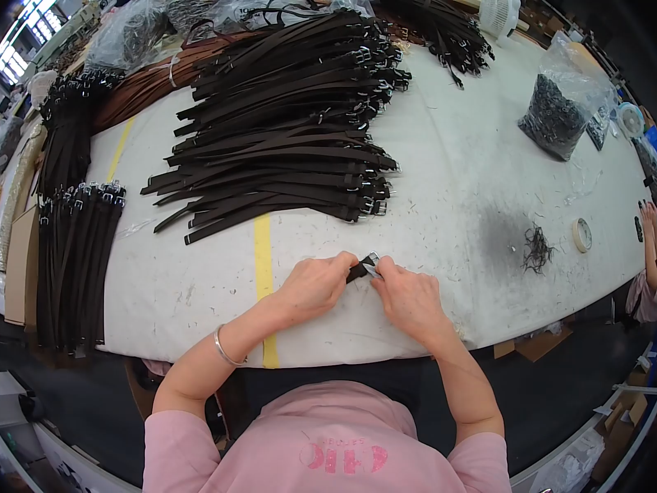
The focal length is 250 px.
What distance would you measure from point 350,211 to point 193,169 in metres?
0.26

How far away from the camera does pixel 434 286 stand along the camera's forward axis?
0.30m

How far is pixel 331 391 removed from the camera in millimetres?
389

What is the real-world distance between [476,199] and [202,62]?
24.74 inches

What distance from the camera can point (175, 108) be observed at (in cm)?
41.6

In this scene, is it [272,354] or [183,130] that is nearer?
[272,354]

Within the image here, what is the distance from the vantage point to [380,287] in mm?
322

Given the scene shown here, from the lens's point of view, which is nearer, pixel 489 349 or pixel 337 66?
pixel 337 66

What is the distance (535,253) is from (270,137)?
1.778 feet

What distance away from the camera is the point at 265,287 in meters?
0.34

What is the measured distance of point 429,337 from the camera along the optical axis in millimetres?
266

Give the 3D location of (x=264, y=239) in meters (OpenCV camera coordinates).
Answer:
(-0.093, -0.010, 0.358)

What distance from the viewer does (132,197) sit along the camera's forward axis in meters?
0.36

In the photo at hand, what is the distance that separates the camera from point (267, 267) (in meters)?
0.35

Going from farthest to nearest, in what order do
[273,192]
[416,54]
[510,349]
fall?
[510,349] > [416,54] > [273,192]

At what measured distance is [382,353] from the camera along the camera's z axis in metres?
0.33

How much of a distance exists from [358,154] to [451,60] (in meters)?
0.46

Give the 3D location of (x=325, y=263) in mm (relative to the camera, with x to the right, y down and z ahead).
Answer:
(-4, 19, 289)

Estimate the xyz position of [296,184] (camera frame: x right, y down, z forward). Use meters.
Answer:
(-0.046, -0.090, 0.356)

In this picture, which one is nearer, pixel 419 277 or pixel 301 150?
pixel 419 277

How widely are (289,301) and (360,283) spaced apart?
4.44 inches

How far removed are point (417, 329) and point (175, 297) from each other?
343 mm

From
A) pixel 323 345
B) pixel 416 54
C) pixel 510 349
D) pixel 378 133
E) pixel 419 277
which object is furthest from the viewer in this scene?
pixel 510 349
